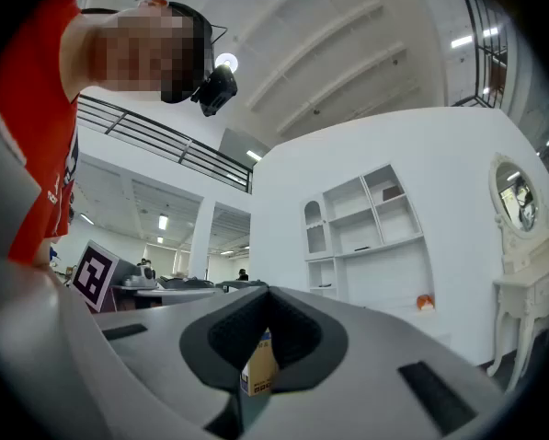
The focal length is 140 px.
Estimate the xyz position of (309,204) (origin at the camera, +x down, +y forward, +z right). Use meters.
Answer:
(-0.154, 1.388, 0.357)

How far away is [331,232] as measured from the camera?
46.17 inches

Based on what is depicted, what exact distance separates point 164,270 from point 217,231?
3.30m

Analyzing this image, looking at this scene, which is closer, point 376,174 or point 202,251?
point 376,174

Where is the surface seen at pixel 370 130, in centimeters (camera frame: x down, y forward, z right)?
(-107.6, 131.0, 117.5)

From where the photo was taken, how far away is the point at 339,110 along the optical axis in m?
3.75

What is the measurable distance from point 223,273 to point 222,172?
4795 millimetres

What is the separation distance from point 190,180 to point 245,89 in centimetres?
410.8

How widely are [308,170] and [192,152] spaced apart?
2.19 meters

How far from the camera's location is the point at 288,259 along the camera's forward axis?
5.553 feet

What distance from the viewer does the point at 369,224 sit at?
3.713 feet

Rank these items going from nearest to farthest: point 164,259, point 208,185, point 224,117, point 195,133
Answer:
point 208,185 → point 195,133 → point 224,117 → point 164,259

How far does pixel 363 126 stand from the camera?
1.38 meters

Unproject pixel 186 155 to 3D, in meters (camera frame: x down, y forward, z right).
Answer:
(-1.198, 2.163, -1.647)

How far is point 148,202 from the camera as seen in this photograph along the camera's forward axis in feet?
7.75

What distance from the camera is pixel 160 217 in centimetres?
242.0

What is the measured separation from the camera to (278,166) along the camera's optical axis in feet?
8.07

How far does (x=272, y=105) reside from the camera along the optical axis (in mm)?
3849

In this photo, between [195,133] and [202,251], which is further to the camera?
[195,133]

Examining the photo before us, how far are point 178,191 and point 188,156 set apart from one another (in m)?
0.86

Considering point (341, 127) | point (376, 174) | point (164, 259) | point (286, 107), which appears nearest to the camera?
point (376, 174)

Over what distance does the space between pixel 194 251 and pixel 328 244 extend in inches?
65.42

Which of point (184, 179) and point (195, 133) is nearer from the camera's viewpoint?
point (184, 179)
